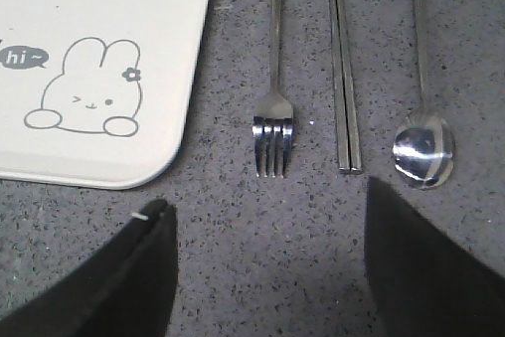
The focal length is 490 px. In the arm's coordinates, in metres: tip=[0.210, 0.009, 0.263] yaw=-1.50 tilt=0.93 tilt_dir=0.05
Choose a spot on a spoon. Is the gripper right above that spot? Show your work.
Spoon: at (424, 143)
Where the gripper would land: (270, 328)
Error right in the image ~ 0.097 m
Error up in the image ~ 0.101 m
Image right, in the arm's axes = (cos(yaw), sin(yaw)) = (cos(-1.50), sin(-1.50)) = (0.071, -0.997)
Image up, in the arm's axes = (-sin(yaw), cos(yaw)) = (0.997, 0.071)
Move = error right * image right + error up * image up = 0.097 * (0.071, -0.997) + 0.101 * (0.997, 0.071) = (0.108, -0.090) m
Goal = tip + move = (0.210, 0.009) + (0.108, -0.090) = (0.318, -0.081) m
Distance to move = sqrt(0.108**2 + (-0.090)**2) = 0.141 m
Lined up (within 0.02 m)? 0.141 >= 0.02, so no
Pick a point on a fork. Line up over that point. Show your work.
Fork: at (272, 128)
Where the gripper would land: (270, 328)
Error right in the image ~ 0.005 m
Error up in the image ~ 0.110 m
Image right, in the arm's axes = (cos(yaw), sin(yaw)) = (cos(-1.50), sin(-1.50)) = (0.071, -0.997)
Image up, in the arm's axes = (-sin(yaw), cos(yaw)) = (0.997, 0.071)
Move = error right * image right + error up * image up = 0.005 * (0.071, -0.997) + 0.110 * (0.997, 0.071) = (0.110, 0.003) m
Goal = tip + move = (0.210, 0.009) + (0.110, 0.003) = (0.320, 0.012) m
Distance to move = sqrt(0.110**2 + 0.003**2) = 0.110 m
Lined up before the move (within 0.02 m)? 0.110 >= 0.02, so no
